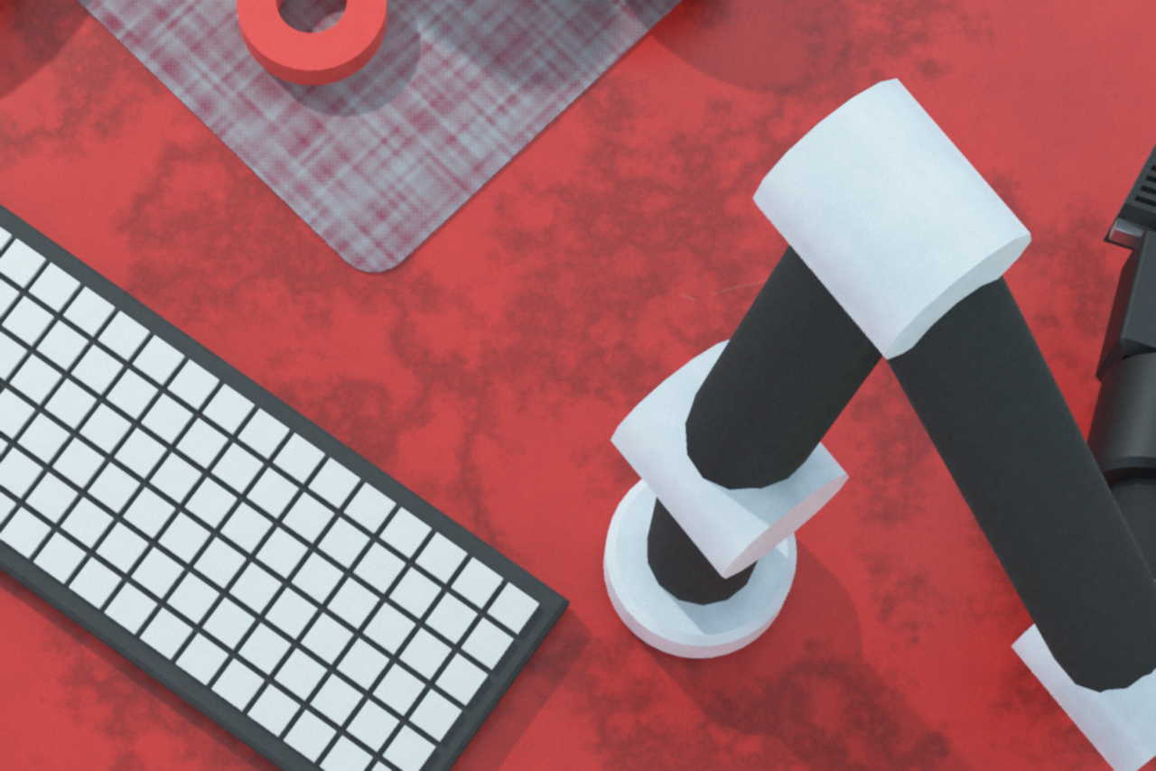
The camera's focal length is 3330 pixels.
Input: how far is it the spot at pixel (485, 30) to the keyboard seen at (239, 537)
I need it in m. Tell me briefly.
Output: approx 0.26 m
Input: Is the distance from the camera to the keyboard seen at (239, 537) smaller than the distance from the camera to the spot at pixel (983, 353)?
Output: no
Input: How far does the camera sit from the spot at pixel (485, 30)? I need it in m. Tell me briefly.
Output: Roughly 1.51 m from the viewpoint.
Input: What's the depth of the spot at pixel (237, 531) in this frame? I need it in m. Answer in a sentence.
Output: I'd estimate 1.43 m.
Input: For this image, determine the depth of the spot at pixel (88, 152). I need it in m. Tell me briefly.
Output: 1.50 m.
Input: depth of the spot at pixel (1133, 364)
I need it in m. Tell me briefly.
Output: Looks like 1.33 m.
Input: what depth is the spot at pixel (279, 758) at
I need it in m. Tell me briefly.
Output: Estimated at 1.41 m.
